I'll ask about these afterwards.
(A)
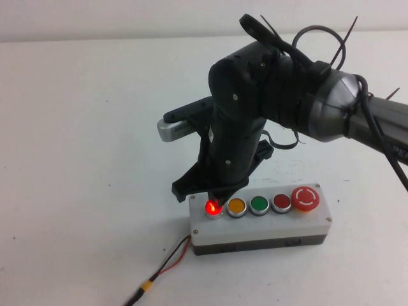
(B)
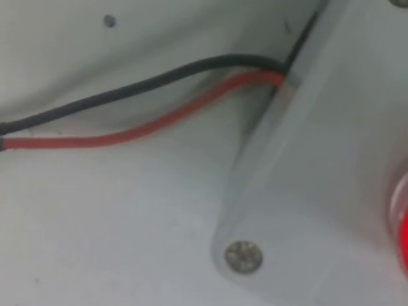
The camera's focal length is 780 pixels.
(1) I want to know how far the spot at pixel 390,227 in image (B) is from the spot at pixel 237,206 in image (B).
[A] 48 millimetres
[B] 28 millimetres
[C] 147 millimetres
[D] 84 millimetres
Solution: B
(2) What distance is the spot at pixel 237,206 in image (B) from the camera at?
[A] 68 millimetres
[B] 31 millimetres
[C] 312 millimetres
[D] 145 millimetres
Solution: D
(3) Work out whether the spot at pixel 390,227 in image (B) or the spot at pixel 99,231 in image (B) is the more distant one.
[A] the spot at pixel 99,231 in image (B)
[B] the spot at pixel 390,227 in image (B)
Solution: A
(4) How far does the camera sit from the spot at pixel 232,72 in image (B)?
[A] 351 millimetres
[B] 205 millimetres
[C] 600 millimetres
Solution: B
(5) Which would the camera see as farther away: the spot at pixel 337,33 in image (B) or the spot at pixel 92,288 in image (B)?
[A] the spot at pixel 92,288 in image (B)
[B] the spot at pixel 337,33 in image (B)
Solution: A
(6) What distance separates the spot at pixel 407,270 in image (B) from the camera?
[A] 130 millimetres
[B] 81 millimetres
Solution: A
